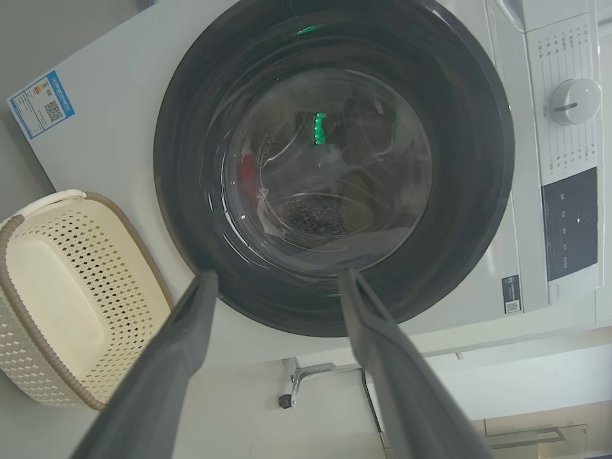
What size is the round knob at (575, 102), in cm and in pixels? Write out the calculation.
Actual span ≈ 5.0 cm
Endpoints: (575, 79), (575, 123)
Span in pixels = 123 − 79 = 44 px
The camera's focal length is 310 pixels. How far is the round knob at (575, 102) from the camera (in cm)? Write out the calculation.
Distance = focal length × actual span / span in pixels = 310 × 5.0 / 44 = 35.2 cm
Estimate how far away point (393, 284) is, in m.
0.47
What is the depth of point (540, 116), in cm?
38.2
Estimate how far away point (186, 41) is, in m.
0.41
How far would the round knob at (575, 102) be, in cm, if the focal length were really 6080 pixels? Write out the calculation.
Distance = focal length × actual span / span in pixels = 6080 × 5.0 / 44 = 690.9 cm
